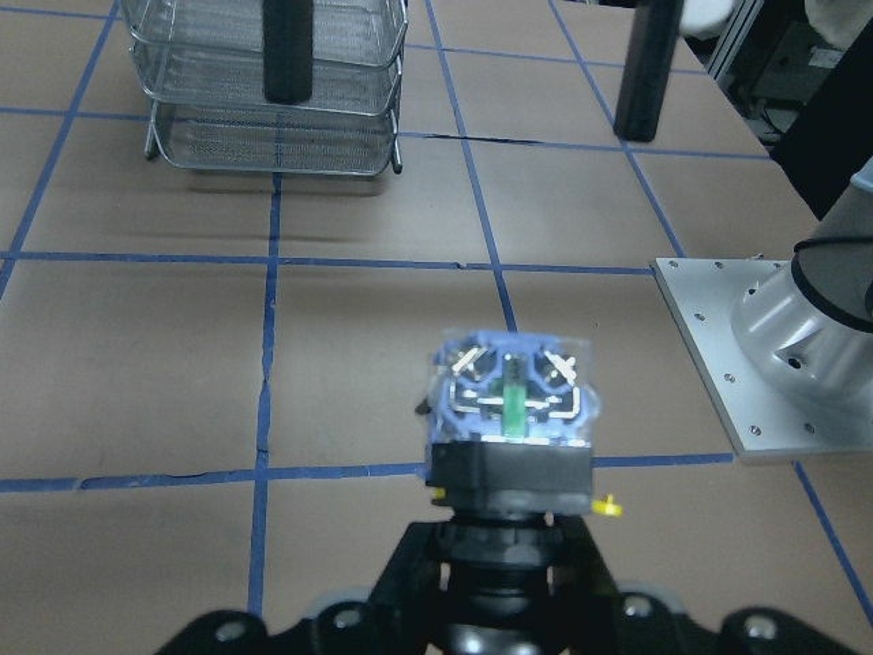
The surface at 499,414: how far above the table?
Its height is 36.8 centimeters.
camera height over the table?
The camera is at 48.9 centimeters.
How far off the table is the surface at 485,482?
It's 36.3 centimeters up.
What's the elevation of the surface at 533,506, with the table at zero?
Its height is 36.2 centimeters.
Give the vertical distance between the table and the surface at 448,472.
It's 36.0 centimeters up.
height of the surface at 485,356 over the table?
Its height is 37.4 centimeters.
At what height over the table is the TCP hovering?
The drop is 33.2 centimeters.
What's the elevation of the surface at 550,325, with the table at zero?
Its height is 0.0 centimeters.
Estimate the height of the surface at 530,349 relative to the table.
It's 37.5 centimeters up.
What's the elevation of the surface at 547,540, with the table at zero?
It's 35.6 centimeters up.
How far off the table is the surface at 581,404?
Its height is 37.2 centimeters.
